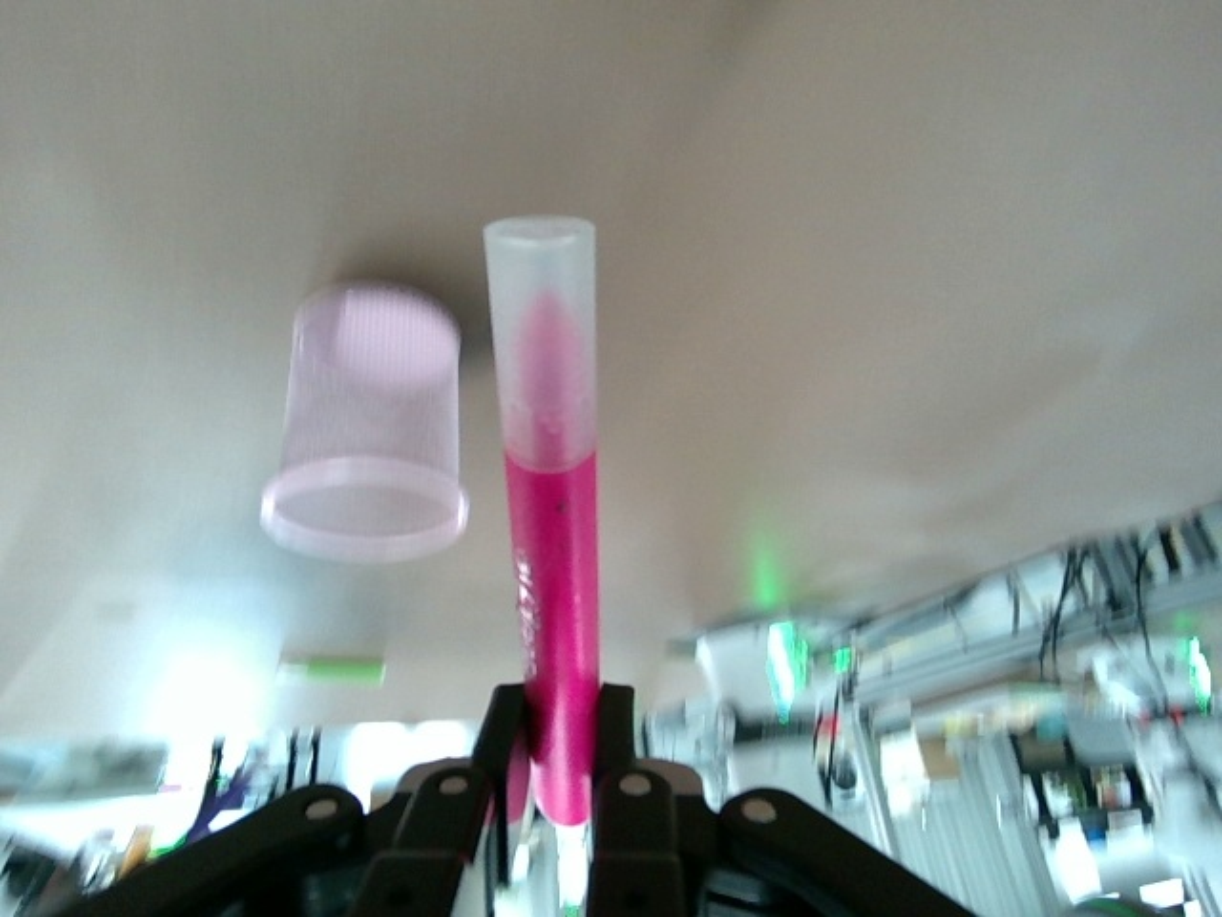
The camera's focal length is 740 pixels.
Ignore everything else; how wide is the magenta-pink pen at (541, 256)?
0.6 in.
